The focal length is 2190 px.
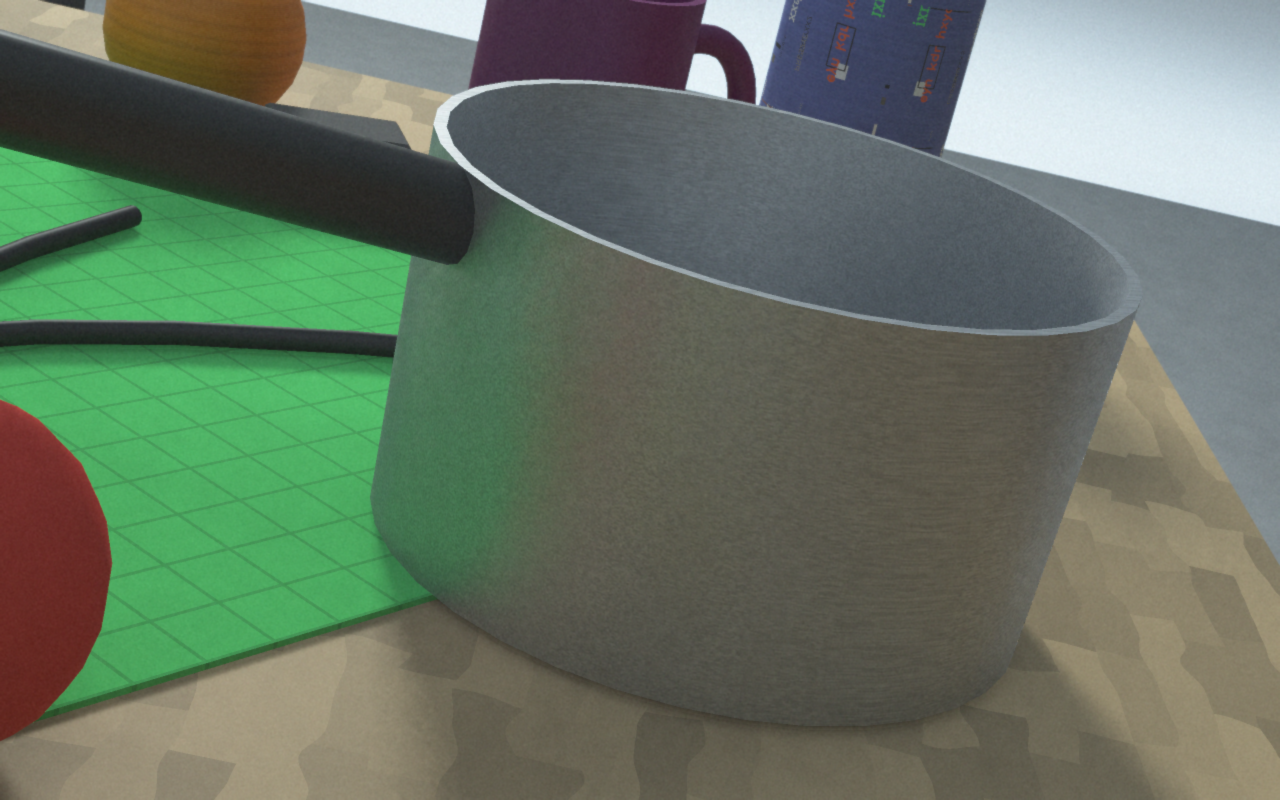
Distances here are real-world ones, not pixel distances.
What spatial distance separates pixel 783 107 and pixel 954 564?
0.386 metres

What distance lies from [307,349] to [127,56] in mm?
205

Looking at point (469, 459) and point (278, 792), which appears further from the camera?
point (469, 459)

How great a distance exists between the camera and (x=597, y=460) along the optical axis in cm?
45.7

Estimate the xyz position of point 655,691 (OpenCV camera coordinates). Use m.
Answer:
(0.003, 0.063, 0.471)

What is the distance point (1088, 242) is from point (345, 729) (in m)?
0.227

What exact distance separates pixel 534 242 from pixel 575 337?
0.022 meters

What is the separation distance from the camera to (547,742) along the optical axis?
1.470ft

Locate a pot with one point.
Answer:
[670, 398]

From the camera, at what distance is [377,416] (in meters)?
0.581

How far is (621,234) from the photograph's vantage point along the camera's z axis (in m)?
0.595

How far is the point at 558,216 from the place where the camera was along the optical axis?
583 millimetres

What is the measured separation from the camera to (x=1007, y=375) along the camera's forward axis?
0.455m

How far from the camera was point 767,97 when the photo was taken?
2.758 ft

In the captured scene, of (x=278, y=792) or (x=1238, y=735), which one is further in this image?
(x=1238, y=735)

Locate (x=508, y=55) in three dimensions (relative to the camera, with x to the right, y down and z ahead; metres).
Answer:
(-0.040, -0.106, 0.672)

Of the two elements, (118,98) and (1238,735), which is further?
(1238,735)

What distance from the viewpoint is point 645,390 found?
1.470 ft
